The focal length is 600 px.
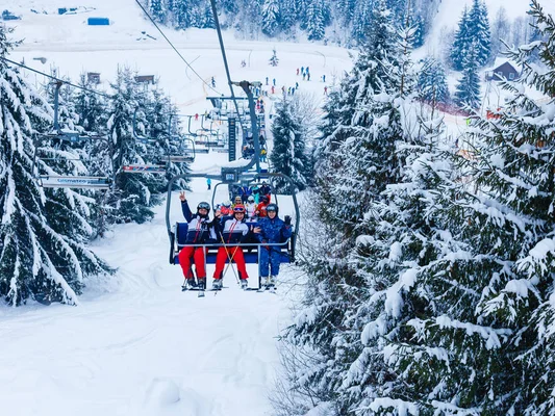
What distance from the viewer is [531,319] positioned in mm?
7776

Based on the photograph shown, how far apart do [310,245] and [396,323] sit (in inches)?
358

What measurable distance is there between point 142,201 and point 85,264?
1492 centimetres

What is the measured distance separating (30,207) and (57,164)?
1907 mm

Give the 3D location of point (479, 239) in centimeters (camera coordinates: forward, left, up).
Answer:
(885, -299, -47)

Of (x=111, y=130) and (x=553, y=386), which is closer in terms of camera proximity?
(x=553, y=386)

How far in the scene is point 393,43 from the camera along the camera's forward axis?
84.3 feet

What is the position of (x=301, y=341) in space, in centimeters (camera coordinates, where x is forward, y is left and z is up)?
(1733, -69, -387)

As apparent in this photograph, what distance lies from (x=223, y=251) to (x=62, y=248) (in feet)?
39.8

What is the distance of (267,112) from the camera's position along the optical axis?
240 feet

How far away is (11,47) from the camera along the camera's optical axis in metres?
20.7

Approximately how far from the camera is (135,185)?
3809 centimetres

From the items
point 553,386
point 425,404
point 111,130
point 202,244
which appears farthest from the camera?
point 111,130

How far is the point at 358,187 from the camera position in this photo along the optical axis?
14.2 meters

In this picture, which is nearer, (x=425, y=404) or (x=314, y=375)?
(x=425, y=404)

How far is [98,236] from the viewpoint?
34746mm

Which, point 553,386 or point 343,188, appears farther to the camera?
point 343,188

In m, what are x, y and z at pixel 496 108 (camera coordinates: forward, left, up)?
(9.17, -3.35, 1.52)

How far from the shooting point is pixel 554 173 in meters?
8.36

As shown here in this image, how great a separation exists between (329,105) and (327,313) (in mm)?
23412

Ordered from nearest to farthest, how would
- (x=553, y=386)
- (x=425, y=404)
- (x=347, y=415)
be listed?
(x=553, y=386)
(x=425, y=404)
(x=347, y=415)

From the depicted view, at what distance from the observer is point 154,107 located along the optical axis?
41.4m

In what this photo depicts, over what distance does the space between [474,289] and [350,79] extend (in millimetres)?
20648
